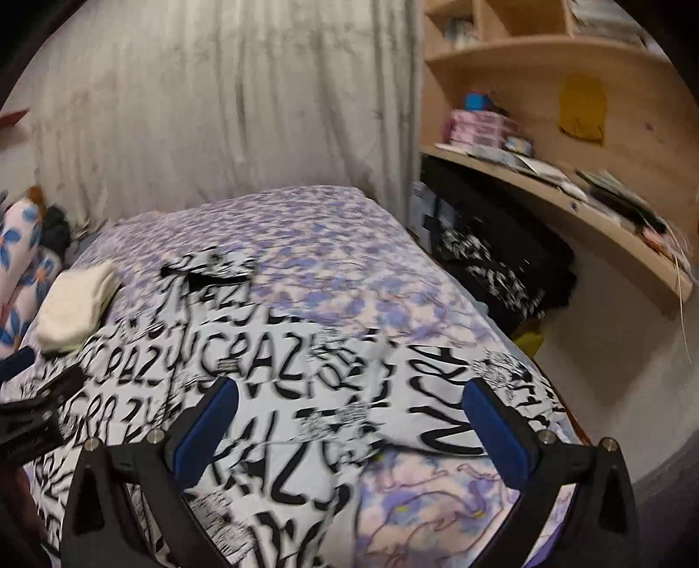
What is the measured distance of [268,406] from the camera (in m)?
0.367

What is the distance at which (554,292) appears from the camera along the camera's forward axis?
0.747m

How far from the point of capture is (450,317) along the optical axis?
51.5cm

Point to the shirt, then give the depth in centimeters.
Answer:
(262,385), 40.2 centimeters

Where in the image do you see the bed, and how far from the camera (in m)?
(306,227), 0.853 m

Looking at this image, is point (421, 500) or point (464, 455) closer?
point (421, 500)

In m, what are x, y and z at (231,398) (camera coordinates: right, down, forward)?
(-0.052, 0.043, 0.104)

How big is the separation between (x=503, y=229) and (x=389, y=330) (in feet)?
1.946

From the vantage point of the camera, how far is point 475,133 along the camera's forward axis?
2.765 feet

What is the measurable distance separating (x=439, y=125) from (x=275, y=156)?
0.826 metres

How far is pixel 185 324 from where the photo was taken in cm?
50.1

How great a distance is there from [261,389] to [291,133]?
4.038 ft

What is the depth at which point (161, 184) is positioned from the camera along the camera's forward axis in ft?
3.619

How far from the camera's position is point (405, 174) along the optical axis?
1257 mm

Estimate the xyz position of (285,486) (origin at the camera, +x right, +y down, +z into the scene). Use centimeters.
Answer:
(-7.9, 22.6, 26.2)

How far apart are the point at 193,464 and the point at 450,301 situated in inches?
21.90

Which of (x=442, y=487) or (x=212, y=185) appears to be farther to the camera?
(x=212, y=185)

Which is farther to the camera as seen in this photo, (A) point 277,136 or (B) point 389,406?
(A) point 277,136

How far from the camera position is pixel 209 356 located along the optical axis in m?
0.440
